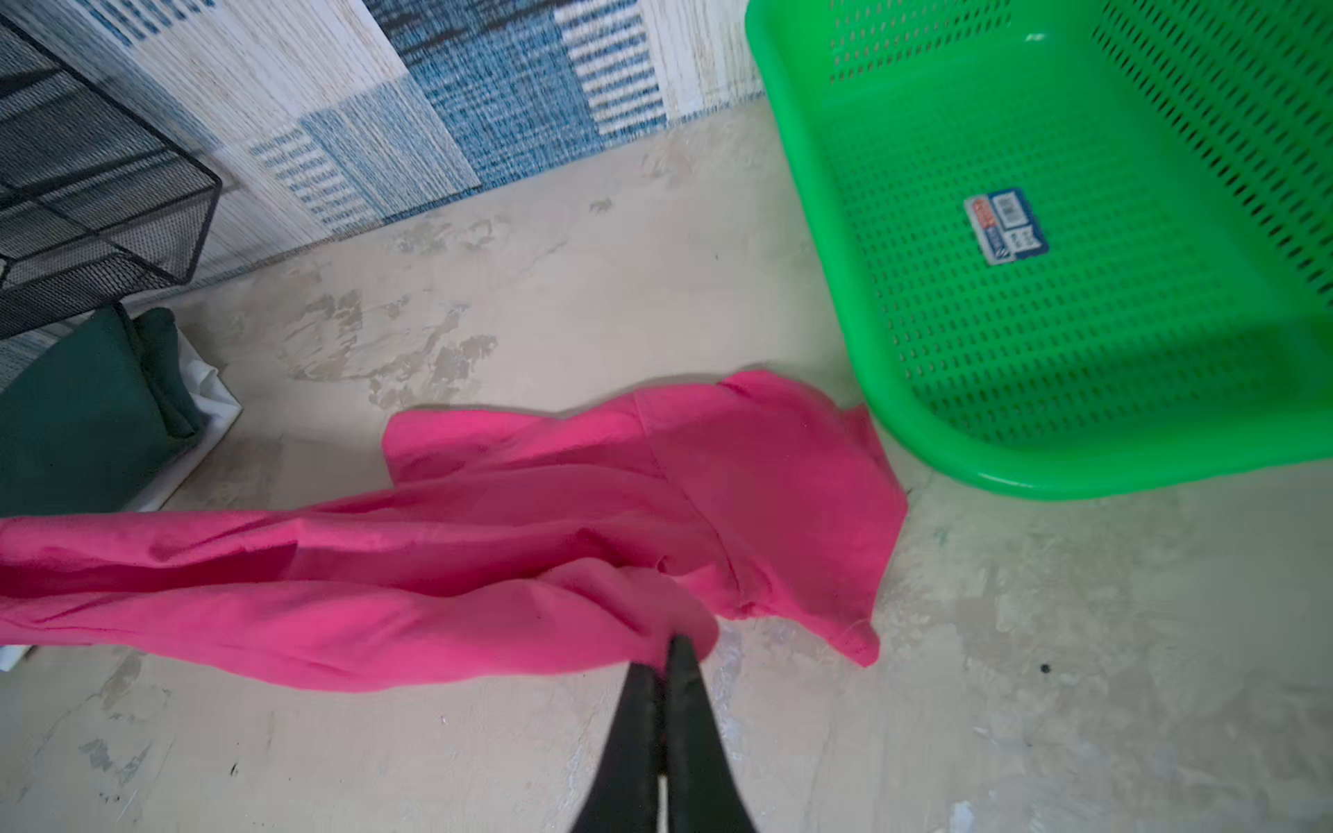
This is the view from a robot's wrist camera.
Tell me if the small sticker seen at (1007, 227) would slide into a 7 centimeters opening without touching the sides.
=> Yes.
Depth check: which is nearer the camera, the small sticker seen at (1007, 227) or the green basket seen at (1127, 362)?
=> Looks like the green basket.
